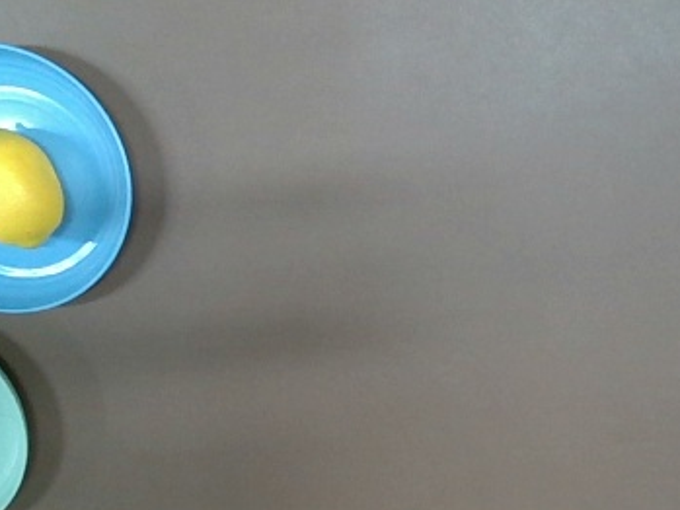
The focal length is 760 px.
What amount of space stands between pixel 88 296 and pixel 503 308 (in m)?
0.327

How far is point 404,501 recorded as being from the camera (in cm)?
62.1

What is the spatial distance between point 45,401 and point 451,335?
0.339 m

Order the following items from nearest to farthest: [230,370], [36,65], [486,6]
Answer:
[486,6]
[36,65]
[230,370]

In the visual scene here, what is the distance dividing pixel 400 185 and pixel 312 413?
0.199 metres

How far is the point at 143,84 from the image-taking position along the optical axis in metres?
0.576

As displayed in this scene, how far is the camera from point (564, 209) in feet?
1.814

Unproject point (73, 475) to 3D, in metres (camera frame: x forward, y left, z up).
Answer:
(0.656, 0.224, -0.188)

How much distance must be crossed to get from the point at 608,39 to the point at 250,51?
0.257m

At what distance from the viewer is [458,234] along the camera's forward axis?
56.8cm

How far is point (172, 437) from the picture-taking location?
635 millimetres

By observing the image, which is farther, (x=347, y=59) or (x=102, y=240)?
(x=102, y=240)

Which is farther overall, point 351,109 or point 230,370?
point 230,370

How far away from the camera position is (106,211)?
58.8 cm

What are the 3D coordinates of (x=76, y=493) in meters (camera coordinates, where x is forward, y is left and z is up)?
(0.659, 0.222, -0.204)

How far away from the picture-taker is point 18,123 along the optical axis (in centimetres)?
58.9

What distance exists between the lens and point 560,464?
0.596 m

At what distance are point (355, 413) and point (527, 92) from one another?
0.284 m

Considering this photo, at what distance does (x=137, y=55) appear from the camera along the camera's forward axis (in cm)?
57.2

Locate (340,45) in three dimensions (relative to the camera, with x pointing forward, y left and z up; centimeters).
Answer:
(55.0, -0.1, 15.0)

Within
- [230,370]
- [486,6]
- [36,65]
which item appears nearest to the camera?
[486,6]

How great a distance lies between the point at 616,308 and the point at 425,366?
0.156 meters
